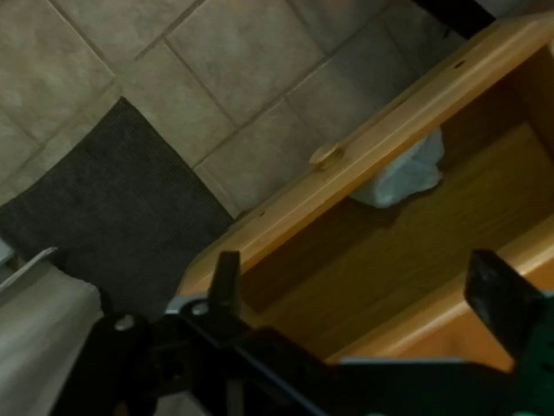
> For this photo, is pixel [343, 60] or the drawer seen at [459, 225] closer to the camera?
The drawer seen at [459, 225].
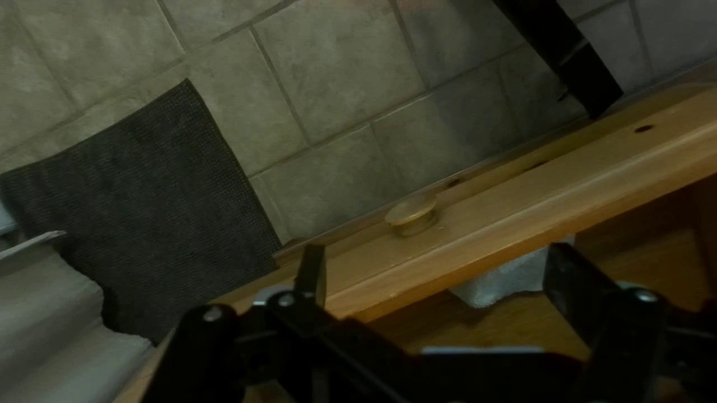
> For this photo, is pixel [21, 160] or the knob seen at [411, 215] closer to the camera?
The knob seen at [411, 215].
